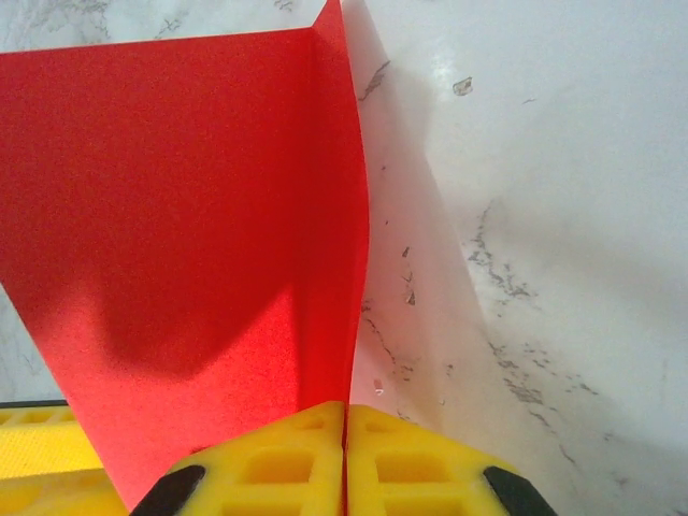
Which horizontal and vertical shift centers the end effector on the plane located at [183, 215]? A rough figure will do. Answer in a sentence.
Go 4 centimetres to the left and 4 centimetres up.
remaining gripper advance to the plane located at [183, 215]? A rough figure will do. Answer in a sentence.
That'd be 2 centimetres.
